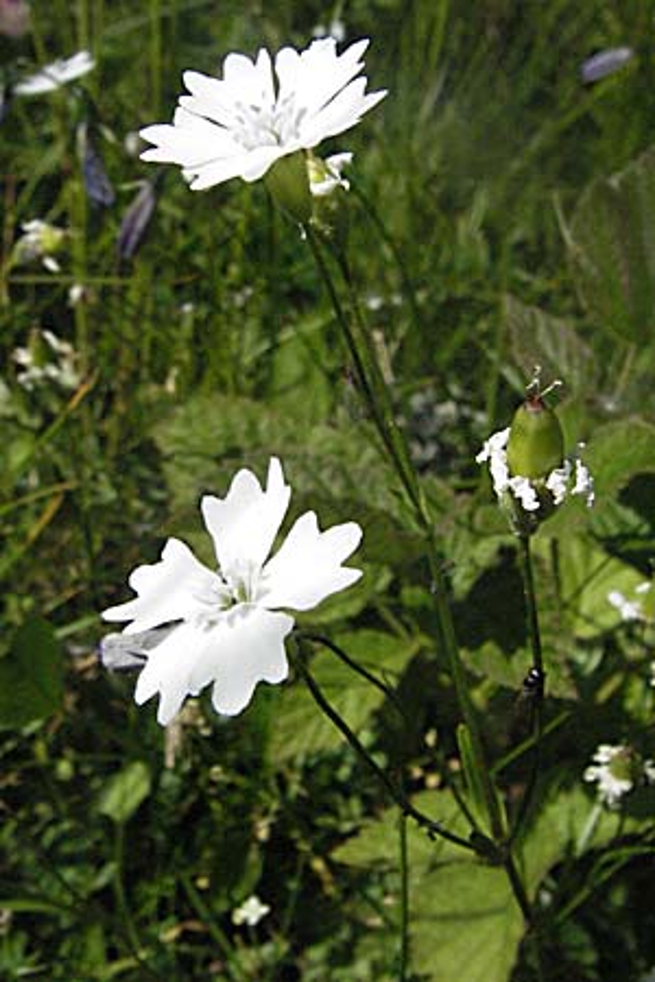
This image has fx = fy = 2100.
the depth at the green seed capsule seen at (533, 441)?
16.7 centimetres.
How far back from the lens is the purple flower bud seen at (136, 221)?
25.8 centimetres.
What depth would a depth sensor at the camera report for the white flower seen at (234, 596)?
17.6 centimetres.
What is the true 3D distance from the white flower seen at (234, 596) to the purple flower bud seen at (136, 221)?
9.3 centimetres.
